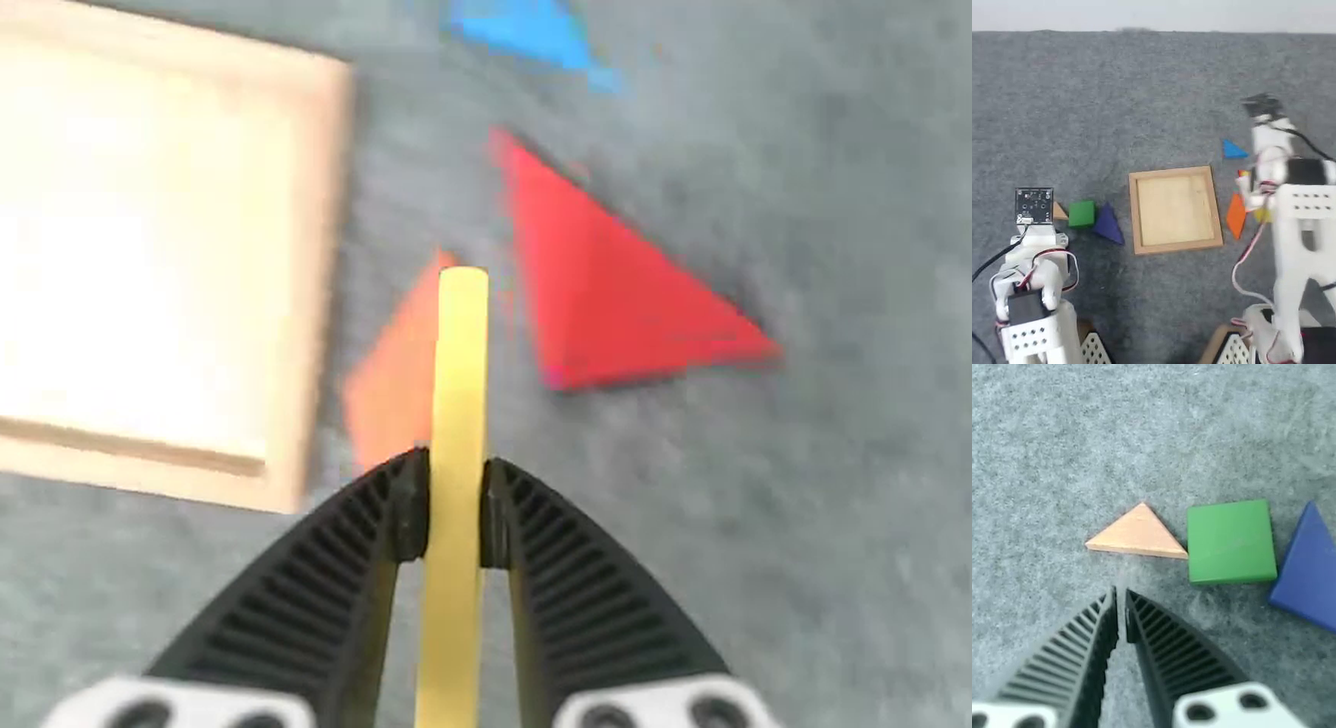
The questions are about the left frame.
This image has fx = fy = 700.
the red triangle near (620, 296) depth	20.5 centimeters
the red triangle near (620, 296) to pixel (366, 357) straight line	7.6 centimeters
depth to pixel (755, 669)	22.9 centimeters
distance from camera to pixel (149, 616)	21.4 centimeters
